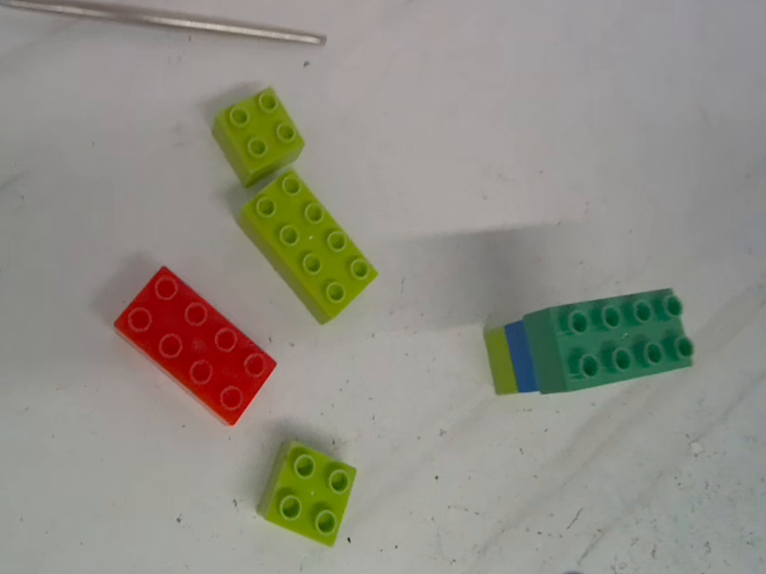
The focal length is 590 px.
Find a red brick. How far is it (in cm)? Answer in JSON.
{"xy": [195, 343], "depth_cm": 25.3}
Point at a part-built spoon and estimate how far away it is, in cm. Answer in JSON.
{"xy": [610, 343], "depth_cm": 24.9}
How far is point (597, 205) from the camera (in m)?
0.359
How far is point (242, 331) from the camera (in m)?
0.280
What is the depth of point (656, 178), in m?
0.378
